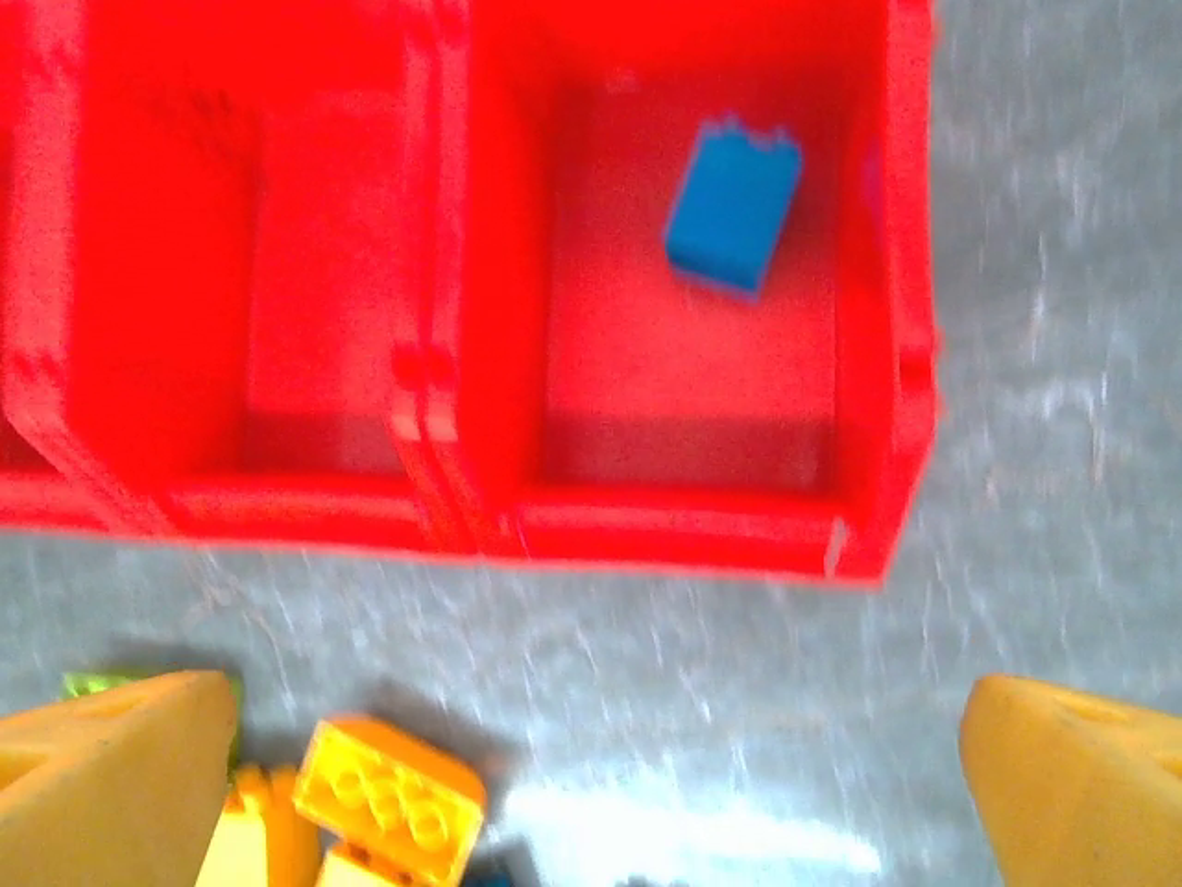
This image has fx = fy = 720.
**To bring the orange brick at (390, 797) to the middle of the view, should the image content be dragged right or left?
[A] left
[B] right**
[B] right

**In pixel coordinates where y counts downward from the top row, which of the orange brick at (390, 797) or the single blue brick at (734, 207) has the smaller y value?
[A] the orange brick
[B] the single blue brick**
[B] the single blue brick

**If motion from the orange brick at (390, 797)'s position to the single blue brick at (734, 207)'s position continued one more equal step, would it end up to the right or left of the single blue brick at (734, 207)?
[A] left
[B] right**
[B] right

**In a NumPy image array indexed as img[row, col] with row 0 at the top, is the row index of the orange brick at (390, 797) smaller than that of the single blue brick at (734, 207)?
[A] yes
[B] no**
[B] no

